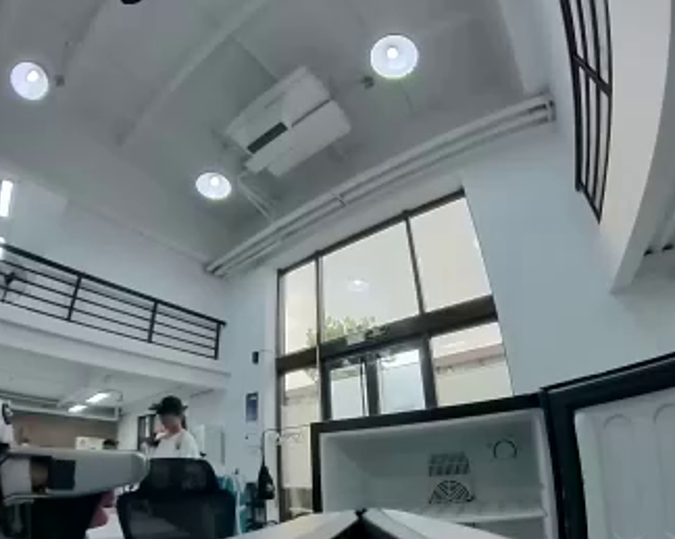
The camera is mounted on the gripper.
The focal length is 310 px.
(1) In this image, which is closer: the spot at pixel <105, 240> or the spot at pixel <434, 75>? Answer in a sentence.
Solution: Between the spot at pixel <105, 240> and the spot at pixel <434, 75>, the one closer to the camera is the spot at pixel <434, 75>.
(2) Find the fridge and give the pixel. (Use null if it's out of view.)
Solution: <438, 471>
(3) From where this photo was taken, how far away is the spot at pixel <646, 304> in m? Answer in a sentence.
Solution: From the viewpoint of this photo, the spot at pixel <646, 304> is 2.06 metres away.
